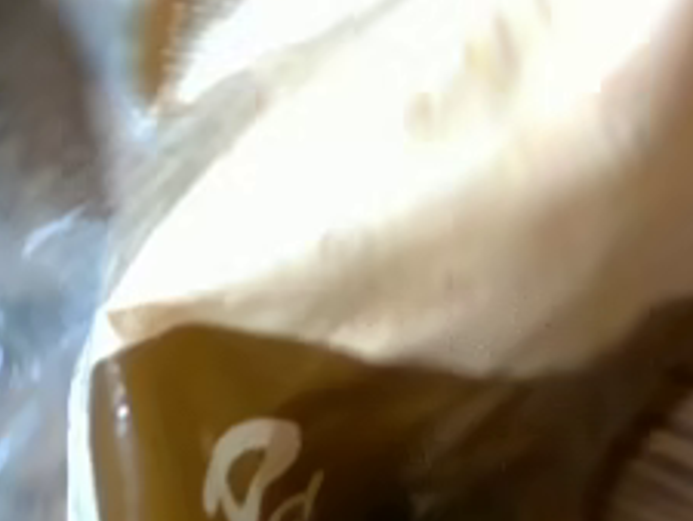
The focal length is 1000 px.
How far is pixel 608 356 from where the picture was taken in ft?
0.377

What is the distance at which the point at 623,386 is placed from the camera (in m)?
0.118

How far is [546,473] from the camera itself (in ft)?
0.409

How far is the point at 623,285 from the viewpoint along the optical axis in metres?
0.111

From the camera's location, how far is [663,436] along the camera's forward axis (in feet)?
0.384

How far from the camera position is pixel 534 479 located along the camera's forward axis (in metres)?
0.125

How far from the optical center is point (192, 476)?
0.242 feet

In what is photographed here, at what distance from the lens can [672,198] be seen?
0.109 metres
